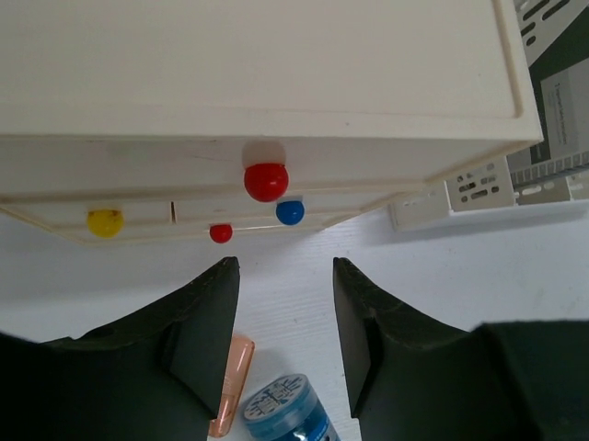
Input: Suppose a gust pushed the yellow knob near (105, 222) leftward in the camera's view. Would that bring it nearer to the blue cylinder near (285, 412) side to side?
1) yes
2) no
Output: 2
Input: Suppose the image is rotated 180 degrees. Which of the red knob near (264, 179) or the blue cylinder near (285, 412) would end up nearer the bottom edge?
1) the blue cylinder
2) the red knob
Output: 2
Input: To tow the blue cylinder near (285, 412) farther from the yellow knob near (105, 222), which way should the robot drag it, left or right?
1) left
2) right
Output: 2
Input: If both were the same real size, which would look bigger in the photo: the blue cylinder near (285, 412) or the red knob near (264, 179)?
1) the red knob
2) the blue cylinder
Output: 1
